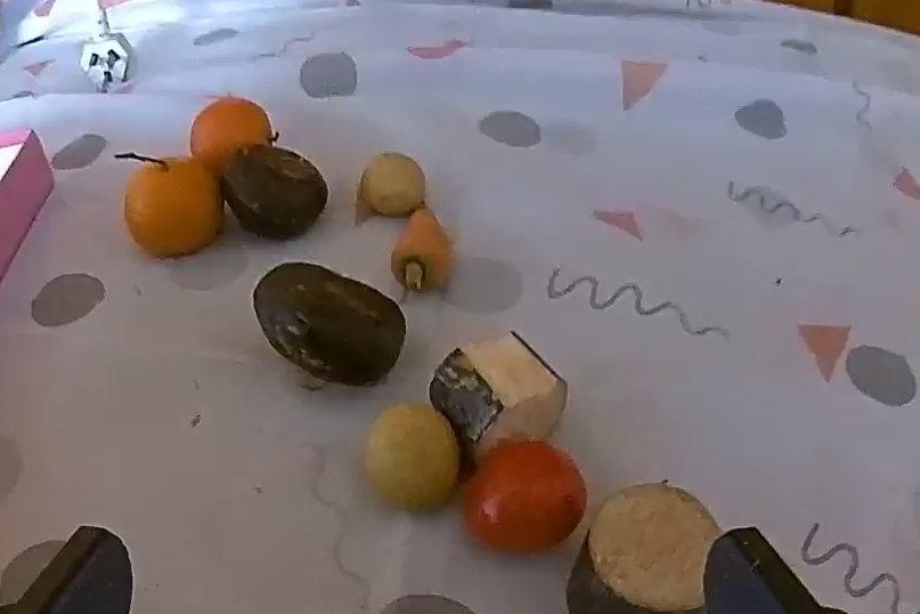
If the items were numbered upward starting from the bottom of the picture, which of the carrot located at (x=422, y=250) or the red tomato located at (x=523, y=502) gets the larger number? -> the carrot
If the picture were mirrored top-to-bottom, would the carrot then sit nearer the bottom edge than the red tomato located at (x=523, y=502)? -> yes
